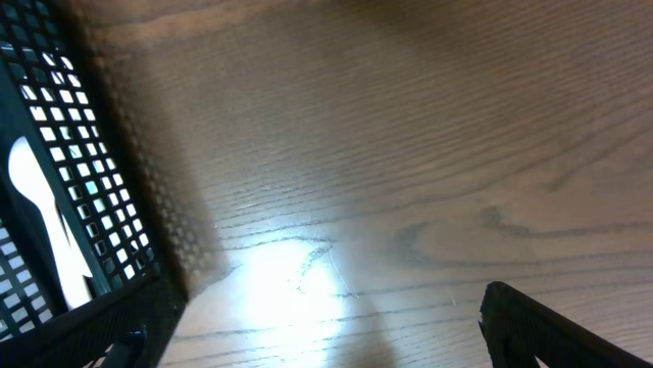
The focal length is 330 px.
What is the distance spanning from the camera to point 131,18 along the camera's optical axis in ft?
0.793

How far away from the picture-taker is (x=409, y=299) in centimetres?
28.1

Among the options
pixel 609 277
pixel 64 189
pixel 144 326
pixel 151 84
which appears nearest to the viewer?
pixel 144 326

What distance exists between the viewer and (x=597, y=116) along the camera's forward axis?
24.6cm

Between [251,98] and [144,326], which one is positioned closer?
[144,326]

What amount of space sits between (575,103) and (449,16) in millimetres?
115

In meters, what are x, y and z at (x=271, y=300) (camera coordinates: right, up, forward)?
(-0.044, -0.101, 0.285)

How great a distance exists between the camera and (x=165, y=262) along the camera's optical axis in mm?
271

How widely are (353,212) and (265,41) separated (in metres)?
0.145

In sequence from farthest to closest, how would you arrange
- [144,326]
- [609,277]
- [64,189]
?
[609,277], [64,189], [144,326]

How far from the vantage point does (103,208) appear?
21.3 centimetres

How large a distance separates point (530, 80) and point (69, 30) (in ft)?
1.119

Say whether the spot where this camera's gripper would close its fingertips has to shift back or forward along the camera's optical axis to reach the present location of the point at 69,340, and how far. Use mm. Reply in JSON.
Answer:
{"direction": "back", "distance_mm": 32}

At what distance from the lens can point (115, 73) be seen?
25.0cm

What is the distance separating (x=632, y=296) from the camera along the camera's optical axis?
0.274 meters

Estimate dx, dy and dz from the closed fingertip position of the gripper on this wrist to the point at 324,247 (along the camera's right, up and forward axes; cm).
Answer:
(0.1, -1.9, 17.9)

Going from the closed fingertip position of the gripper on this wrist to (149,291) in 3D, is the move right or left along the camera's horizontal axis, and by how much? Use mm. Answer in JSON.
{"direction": "left", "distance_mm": 46}

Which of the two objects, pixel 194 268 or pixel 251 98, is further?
pixel 194 268

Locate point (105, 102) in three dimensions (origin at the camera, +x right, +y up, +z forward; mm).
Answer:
(-168, 62, 253)

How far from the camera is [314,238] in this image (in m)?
0.272

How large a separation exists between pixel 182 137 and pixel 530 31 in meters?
0.270

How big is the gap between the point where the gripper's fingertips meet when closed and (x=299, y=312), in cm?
20.8

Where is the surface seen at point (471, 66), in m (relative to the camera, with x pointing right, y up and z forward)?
(0.109, 0.085, 0.241)

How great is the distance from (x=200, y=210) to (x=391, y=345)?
0.201 metres

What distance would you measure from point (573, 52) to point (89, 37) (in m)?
0.357

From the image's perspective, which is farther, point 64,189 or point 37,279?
point 37,279

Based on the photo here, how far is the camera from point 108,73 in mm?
250
